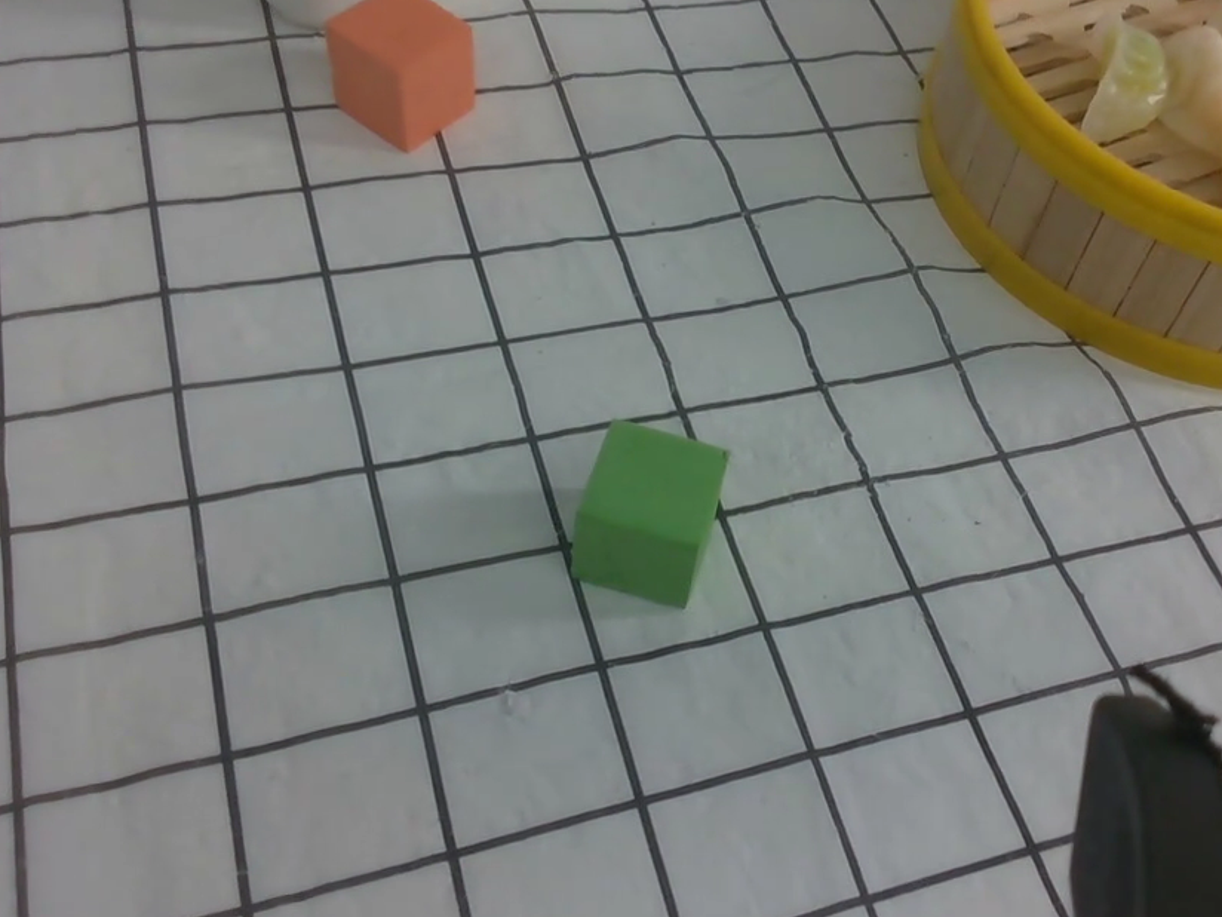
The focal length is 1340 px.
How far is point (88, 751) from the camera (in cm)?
33.6
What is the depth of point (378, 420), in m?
0.406
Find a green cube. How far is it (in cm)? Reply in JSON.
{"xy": [647, 515], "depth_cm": 35.3}
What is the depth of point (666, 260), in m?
0.464
